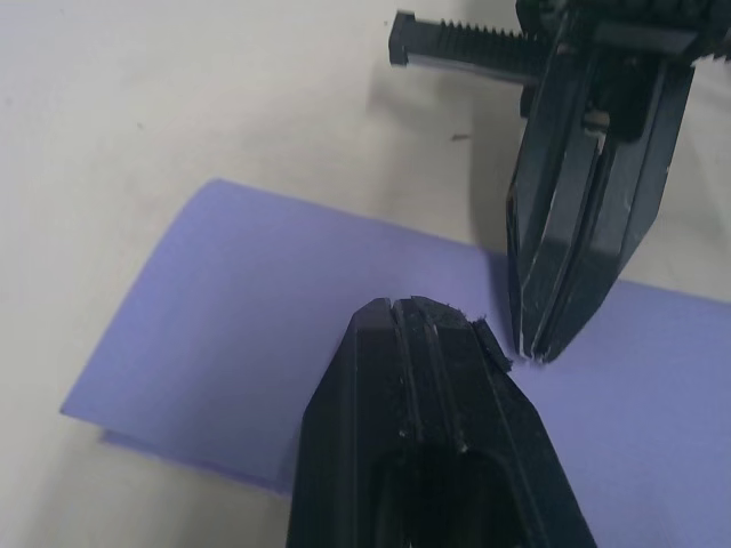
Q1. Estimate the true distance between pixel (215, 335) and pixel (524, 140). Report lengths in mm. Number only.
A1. 81

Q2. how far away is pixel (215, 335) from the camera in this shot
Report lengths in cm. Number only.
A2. 9.5

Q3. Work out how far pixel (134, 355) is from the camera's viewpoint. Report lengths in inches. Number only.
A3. 3.7

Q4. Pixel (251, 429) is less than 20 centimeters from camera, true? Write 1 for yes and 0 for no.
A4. 1

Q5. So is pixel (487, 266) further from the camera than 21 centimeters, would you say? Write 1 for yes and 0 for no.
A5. 0

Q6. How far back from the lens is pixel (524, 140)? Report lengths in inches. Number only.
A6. 4.0

